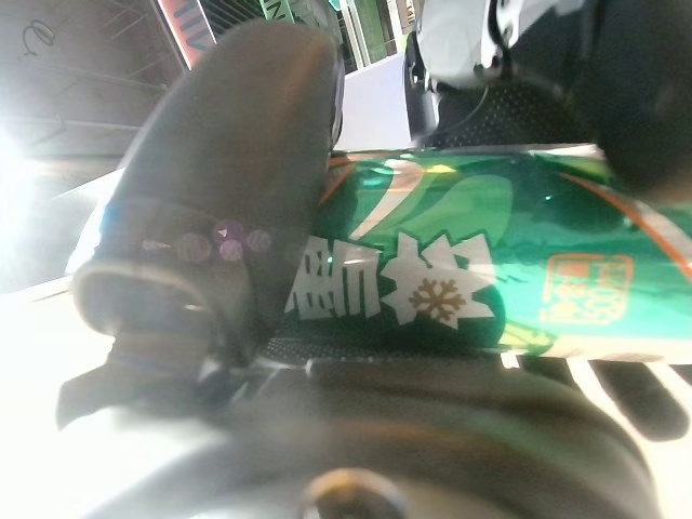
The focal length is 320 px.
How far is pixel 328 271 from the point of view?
2.85 inches

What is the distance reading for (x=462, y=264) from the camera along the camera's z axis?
0.070m

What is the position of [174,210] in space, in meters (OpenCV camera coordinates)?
(-0.024, -0.008, 0.055)

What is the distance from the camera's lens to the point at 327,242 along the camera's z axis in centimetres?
7.2

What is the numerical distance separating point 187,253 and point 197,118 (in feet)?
0.088

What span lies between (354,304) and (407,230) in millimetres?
20

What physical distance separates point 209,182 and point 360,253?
3.4cm

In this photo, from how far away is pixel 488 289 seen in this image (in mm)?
70

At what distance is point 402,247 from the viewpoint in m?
0.071

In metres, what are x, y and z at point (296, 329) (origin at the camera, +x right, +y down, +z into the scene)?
(-0.005, 0.017, 0.077)

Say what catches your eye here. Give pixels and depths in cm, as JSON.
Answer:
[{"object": "can", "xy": [465, 270], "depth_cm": 7.0}]

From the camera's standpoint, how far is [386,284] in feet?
0.235

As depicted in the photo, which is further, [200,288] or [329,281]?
[329,281]

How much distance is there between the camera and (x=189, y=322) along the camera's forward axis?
2.14 inches

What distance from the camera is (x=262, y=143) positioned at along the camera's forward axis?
0.060 metres

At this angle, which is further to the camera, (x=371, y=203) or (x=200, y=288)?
(x=371, y=203)
